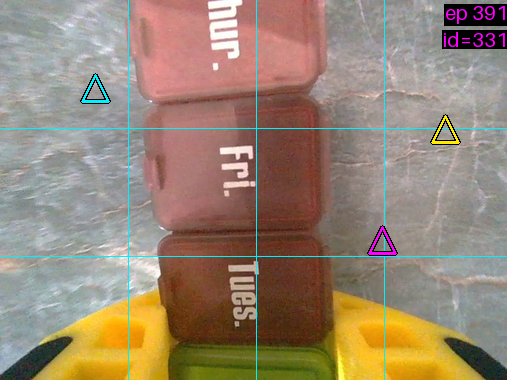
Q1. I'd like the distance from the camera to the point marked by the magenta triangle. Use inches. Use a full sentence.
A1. The scene depth at the point marked by the magenta triangle is 3.8 in.

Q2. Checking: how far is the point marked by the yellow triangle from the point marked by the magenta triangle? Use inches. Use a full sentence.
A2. The distance separating the point marked by the yellow triangle and the point marked by the magenta triangle is roughly 1.5 in.

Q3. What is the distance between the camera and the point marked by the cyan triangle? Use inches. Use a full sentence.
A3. Seen from the camera, the point marked by the cyan triangle lies at a depth of 4.0 in.

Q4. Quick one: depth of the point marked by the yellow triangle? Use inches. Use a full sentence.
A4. The depth of the point marked by the yellow triangle is 3.5 in.

